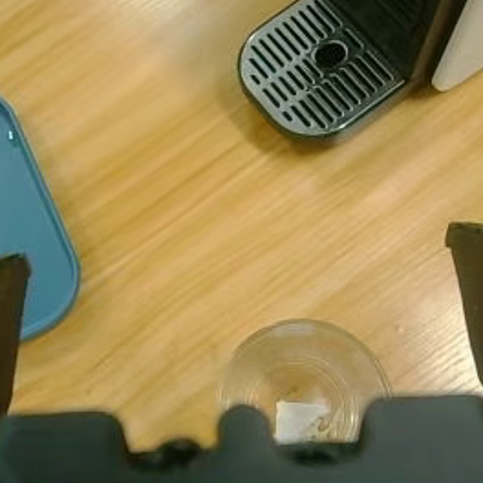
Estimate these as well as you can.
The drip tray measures 7 cm across.
